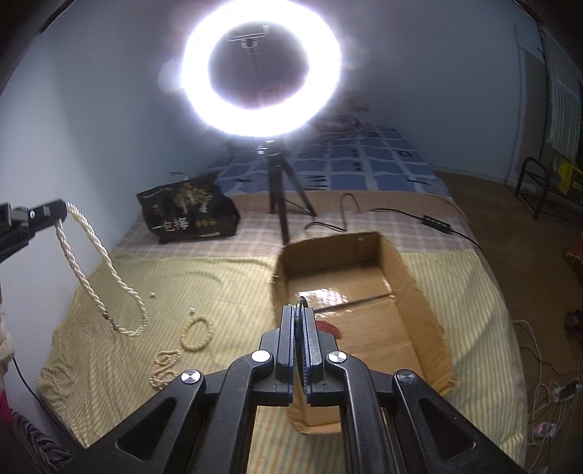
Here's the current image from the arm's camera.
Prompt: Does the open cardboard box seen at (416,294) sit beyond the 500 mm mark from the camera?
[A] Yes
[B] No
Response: B

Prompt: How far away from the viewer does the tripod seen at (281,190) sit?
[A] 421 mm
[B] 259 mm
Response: A

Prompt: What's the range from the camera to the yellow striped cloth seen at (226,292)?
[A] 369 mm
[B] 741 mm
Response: A

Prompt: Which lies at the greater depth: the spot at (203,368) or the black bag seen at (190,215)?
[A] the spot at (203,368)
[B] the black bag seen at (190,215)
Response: B

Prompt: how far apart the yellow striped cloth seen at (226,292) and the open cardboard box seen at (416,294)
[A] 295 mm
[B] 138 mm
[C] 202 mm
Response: A

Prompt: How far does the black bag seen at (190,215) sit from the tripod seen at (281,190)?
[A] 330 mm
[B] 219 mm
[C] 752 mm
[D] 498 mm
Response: B

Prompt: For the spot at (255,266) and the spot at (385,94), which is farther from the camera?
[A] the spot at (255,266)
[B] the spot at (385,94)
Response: B

